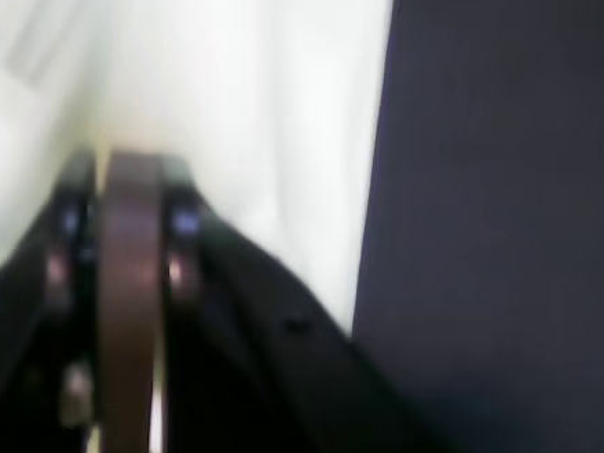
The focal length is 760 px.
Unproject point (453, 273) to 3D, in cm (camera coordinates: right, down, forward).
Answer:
(3.3, 1.1, 18.6)

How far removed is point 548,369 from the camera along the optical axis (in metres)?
0.18

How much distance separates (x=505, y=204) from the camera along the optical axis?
0.604ft

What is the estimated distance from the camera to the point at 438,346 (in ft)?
0.61

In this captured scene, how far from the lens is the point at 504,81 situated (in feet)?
0.60

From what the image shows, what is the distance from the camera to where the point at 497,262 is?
18.4cm

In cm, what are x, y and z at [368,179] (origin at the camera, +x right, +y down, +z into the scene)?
(1.4, -1.1, 18.7)

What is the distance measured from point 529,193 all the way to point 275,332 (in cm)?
11.6

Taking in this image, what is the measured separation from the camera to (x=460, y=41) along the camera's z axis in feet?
0.61

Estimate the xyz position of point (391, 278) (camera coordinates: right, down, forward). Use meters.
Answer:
(0.020, 0.013, 0.188)

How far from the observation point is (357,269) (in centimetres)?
18.7

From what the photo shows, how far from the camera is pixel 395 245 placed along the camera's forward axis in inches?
7.41

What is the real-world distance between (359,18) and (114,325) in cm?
11.7

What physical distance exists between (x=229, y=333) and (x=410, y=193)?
0.353 feet

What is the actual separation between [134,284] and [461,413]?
0.12m

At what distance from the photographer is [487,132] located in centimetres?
18.5
